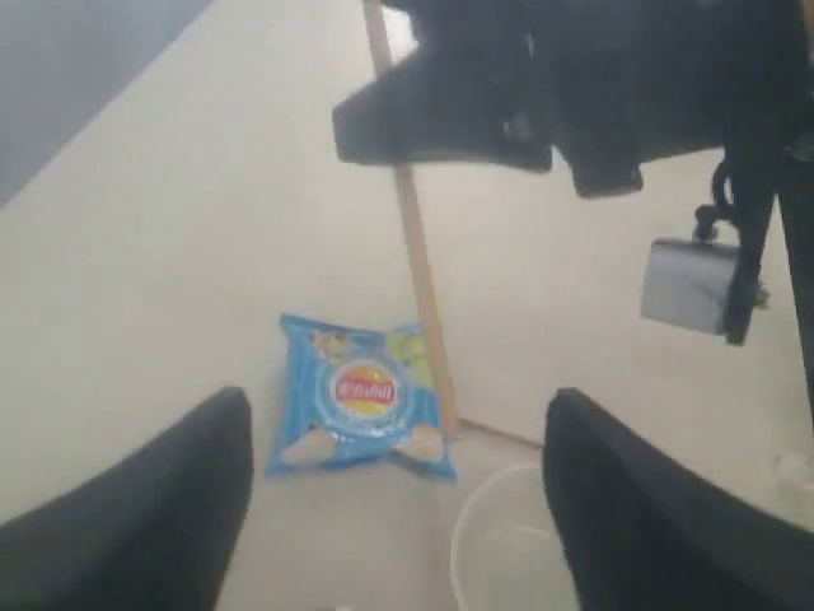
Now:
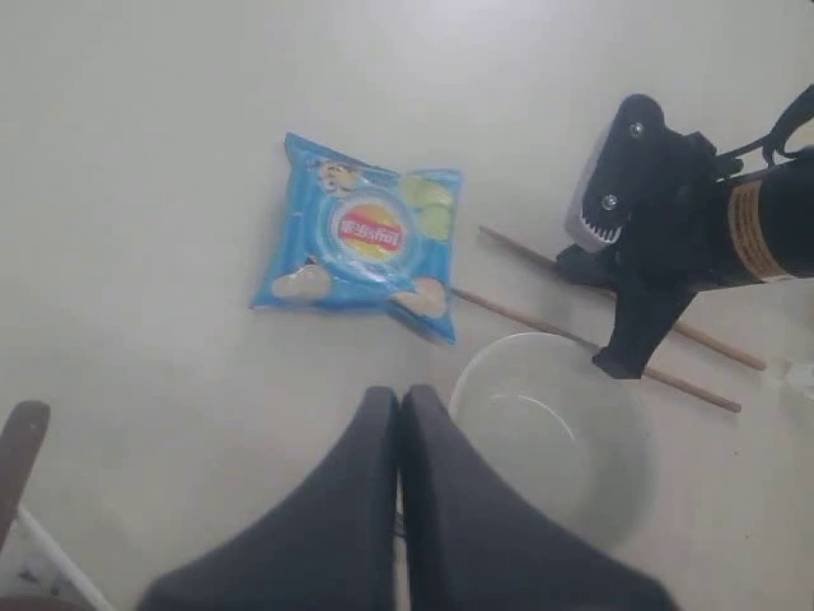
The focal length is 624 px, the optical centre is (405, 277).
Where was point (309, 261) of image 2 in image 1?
[313, 427]
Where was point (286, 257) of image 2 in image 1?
[292, 426]
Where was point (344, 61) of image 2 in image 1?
[326, 238]
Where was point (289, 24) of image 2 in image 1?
[276, 214]
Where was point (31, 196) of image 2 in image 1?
[64, 405]
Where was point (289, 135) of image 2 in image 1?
[283, 315]
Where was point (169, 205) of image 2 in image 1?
[185, 393]
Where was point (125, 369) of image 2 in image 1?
hidden
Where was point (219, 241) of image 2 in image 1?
hidden
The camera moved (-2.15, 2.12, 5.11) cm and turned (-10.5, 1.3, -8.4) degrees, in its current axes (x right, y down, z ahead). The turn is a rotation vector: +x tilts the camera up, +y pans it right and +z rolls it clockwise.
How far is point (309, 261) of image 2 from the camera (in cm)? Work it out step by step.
Same point in image 1: (313, 427)
Lens distortion: small
Without the rotation = (313, 427) rotated by (10.5, -1.3, 8.4) degrees = (289, 295)
Parallax in y = 295 - 261 = 34 px
Pixels from centre = 295 - 277 = 18 px
Depth = (focal length · move down - pixels from centre · move ahead) / parallax = (624 · 2.12 - 18 · 5.11) / 34 = (1322.88 - 91.98) / 34 = 1230.9 / 34 = 36.2 cm
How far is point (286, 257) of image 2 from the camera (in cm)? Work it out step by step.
Same point in image 1: (292, 426)
Lens distortion: small
Without the rotation = (292, 426) rotated by (10.5, -1.3, 8.4) degrees = (268, 291)
Parallax in y = 291 - 257 = 34 px
Pixels from centre = 291 - 277 = 14 px
Depth = (focal length · move down - pixels from centre · move ahead) / parallax = (624 · 2.12 - 14 · 5.11) / 34 = (1322.88 - 71.54) / 34 = 1251.34 / 34 = 36.8 cm
